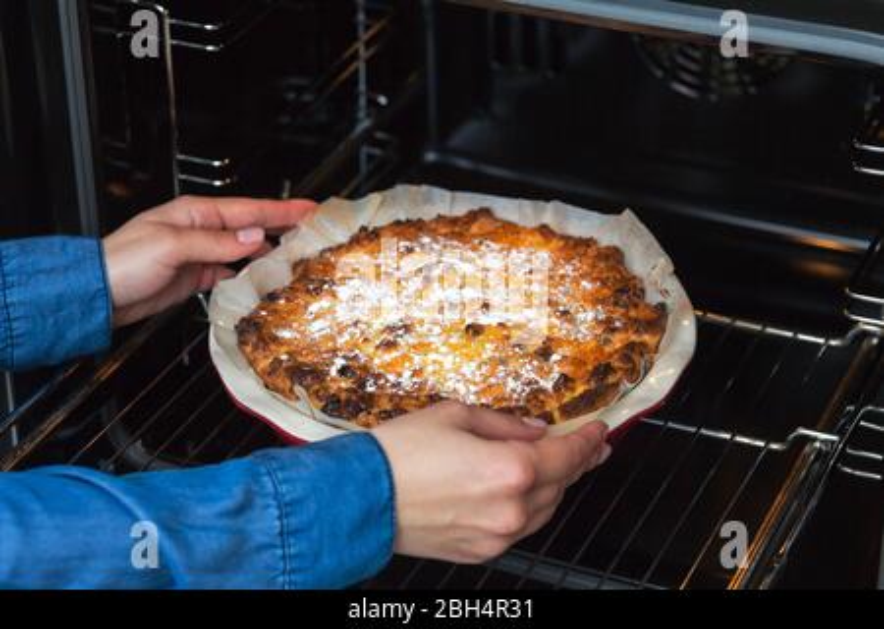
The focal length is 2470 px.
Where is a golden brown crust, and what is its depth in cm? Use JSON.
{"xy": [466, 335], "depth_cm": 148.6}
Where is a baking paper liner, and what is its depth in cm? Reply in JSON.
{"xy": [433, 207], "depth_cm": 162.3}
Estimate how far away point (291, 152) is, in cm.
173.0
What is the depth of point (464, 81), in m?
1.822
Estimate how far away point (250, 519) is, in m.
1.291
